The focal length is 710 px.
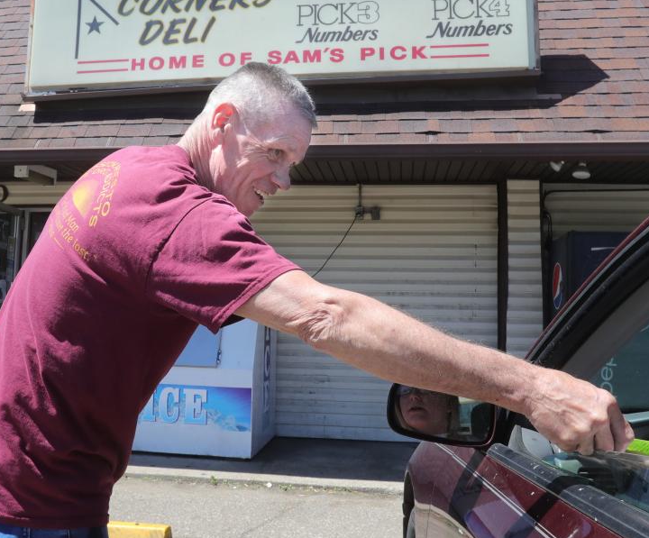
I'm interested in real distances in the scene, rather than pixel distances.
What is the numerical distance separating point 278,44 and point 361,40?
2.76 ft

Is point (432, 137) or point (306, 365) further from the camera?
point (306, 365)

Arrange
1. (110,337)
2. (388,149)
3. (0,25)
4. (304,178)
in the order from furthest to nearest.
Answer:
(0,25) → (304,178) → (388,149) → (110,337)

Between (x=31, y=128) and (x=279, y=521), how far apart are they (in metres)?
4.64

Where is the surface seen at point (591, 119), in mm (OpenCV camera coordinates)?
(2426, -1359, 6351)

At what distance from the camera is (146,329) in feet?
5.17

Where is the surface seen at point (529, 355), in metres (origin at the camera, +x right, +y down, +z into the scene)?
(0.56, 0.24, 1.94)

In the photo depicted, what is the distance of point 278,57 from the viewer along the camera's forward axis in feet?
23.3

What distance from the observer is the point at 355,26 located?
6976 mm

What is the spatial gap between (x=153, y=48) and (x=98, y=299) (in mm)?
6344

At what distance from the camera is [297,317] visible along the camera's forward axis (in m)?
1.33

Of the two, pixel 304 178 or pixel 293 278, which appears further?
pixel 304 178

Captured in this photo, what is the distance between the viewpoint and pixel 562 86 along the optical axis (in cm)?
683

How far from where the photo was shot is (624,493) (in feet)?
4.80

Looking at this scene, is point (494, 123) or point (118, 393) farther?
point (494, 123)

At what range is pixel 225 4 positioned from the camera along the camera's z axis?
722 centimetres

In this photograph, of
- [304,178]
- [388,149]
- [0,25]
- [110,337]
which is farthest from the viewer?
[0,25]

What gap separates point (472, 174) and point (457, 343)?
6122 millimetres

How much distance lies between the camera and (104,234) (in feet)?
4.85

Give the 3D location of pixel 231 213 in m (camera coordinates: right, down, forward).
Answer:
(-0.19, -0.11, 1.41)

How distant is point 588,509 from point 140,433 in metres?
6.28

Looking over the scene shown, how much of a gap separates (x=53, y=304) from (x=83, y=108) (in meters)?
6.48

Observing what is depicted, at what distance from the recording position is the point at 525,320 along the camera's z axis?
7195mm
